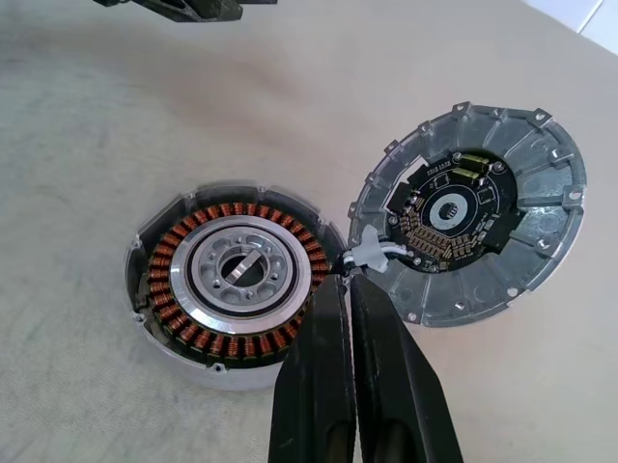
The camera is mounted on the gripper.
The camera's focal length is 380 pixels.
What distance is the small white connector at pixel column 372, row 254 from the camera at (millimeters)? 157 mm
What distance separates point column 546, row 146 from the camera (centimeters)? 12.5 cm
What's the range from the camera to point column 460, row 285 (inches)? 5.0 in
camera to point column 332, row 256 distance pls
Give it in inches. 6.9 in
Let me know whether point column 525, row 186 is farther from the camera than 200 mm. No
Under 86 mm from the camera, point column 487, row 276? No
